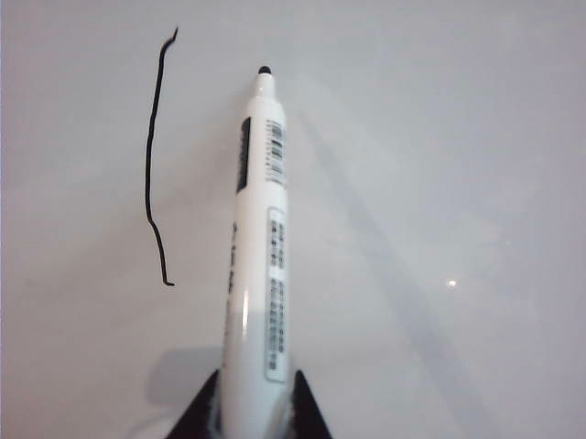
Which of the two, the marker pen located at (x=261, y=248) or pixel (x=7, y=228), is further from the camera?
Pixel (x=7, y=228).
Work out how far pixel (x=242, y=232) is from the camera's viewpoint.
10.6 cm.
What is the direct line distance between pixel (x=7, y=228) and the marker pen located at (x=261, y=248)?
23.3 cm.
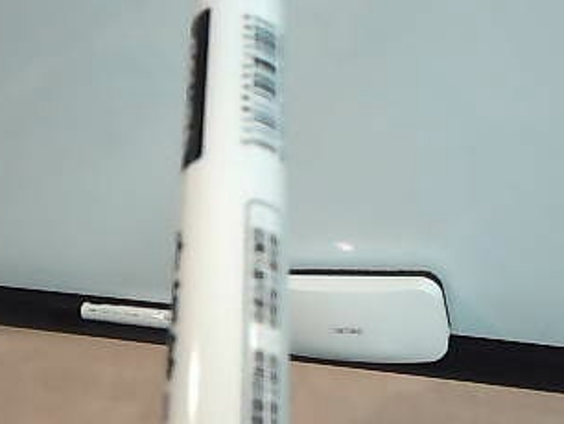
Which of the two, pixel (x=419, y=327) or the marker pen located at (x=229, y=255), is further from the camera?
Pixel (x=419, y=327).
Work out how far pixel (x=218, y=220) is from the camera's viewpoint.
10.9 cm.
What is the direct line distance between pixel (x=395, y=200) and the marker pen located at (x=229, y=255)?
42.6 cm.
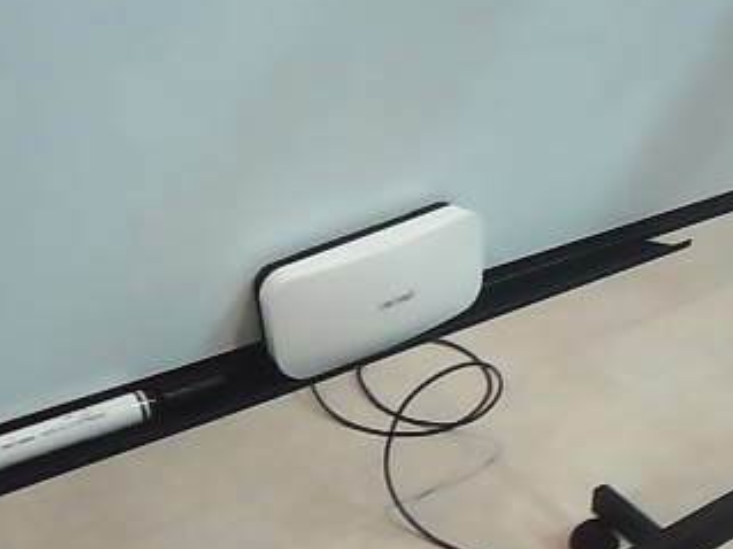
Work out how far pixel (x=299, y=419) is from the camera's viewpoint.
158.8 cm.
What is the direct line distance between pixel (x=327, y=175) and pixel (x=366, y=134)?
2.8 cm.
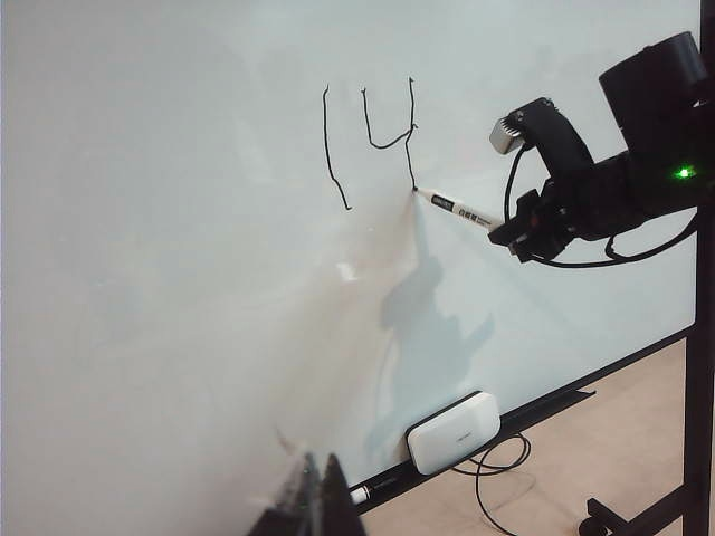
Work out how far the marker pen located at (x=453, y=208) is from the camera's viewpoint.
55.3 cm.
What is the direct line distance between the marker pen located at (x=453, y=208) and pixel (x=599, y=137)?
26.7 cm.
